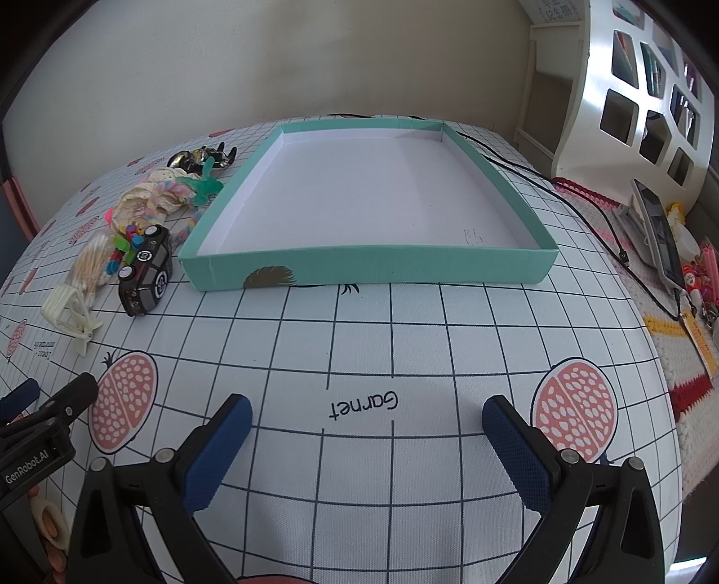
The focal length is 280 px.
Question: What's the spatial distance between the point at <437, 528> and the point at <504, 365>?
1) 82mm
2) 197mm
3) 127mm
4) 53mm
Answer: 1)

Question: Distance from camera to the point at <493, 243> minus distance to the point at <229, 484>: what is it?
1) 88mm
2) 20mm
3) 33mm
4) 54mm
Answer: 1)

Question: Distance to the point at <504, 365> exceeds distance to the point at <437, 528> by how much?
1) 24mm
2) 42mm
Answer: 2)

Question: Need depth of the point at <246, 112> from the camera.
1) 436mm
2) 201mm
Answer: 1)

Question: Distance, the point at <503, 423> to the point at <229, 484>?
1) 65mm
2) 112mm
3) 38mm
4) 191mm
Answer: 2)

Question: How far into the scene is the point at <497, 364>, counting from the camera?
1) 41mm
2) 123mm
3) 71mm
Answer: 2)

